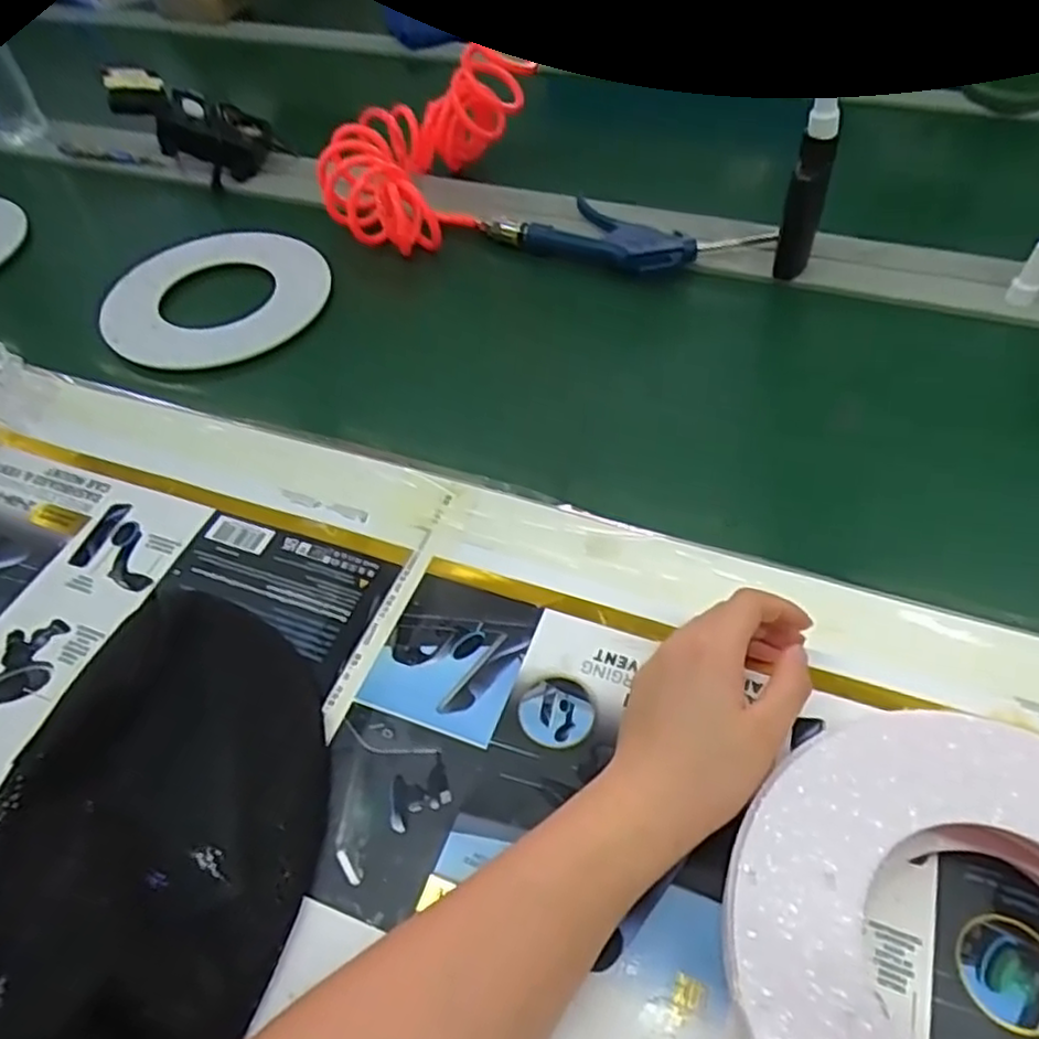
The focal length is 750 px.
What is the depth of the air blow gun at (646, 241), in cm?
67.9
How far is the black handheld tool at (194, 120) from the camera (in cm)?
80.2
